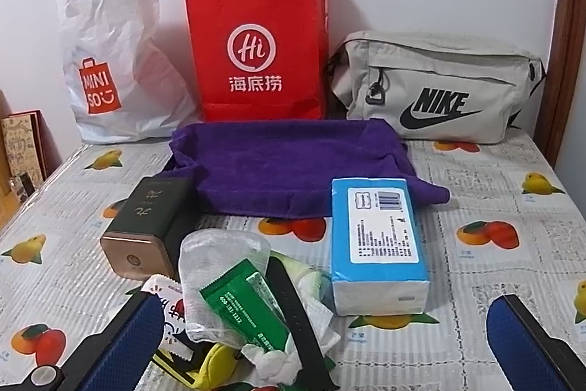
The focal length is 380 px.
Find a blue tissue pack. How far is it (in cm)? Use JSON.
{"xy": [377, 242], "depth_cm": 36.3}
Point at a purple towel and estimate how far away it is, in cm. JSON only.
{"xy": [281, 168], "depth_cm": 57.8}
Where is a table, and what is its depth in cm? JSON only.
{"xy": [535, 211], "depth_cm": 48.6}
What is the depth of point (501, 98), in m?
0.604
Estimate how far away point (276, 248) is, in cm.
44.1
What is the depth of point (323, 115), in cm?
68.6
